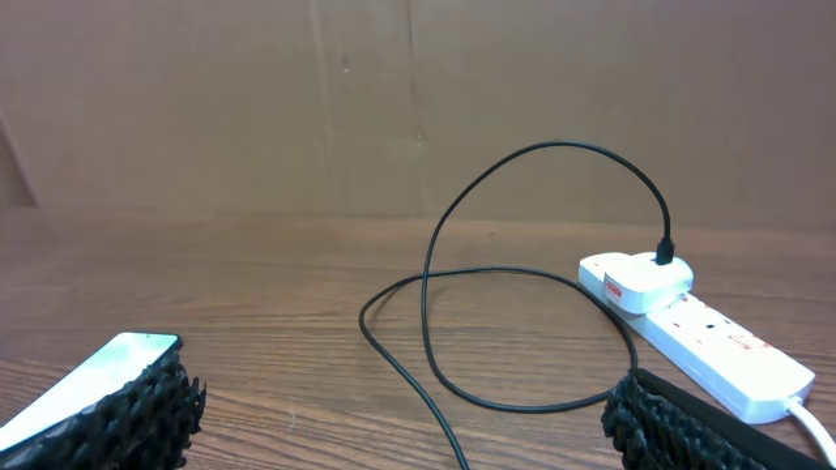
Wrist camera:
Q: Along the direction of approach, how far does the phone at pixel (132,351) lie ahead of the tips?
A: approx. 24.2 cm
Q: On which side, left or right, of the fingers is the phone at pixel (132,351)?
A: left
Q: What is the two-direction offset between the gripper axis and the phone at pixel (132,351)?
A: left by 26.8 cm and down by 19.7 cm
